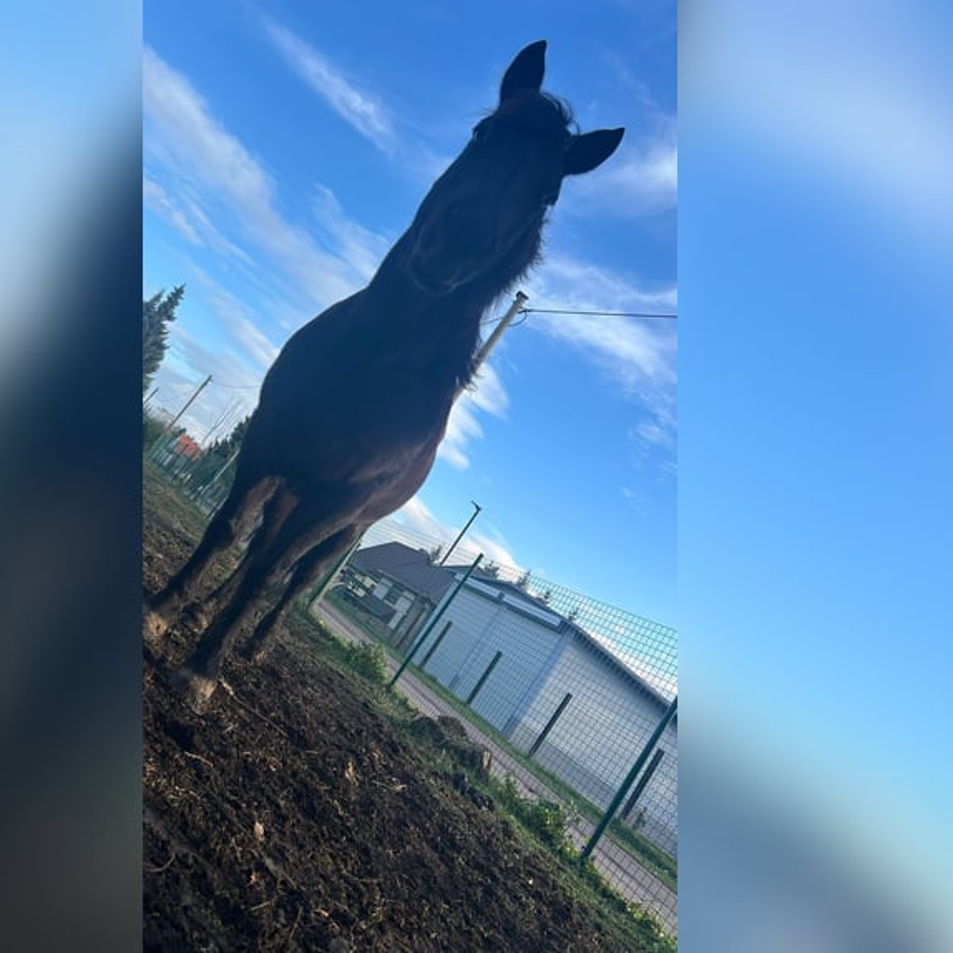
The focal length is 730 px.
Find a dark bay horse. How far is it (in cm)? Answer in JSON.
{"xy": [379, 376], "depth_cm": 216.4}
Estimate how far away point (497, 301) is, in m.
2.254
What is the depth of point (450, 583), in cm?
250.0
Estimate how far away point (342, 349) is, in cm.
211.9
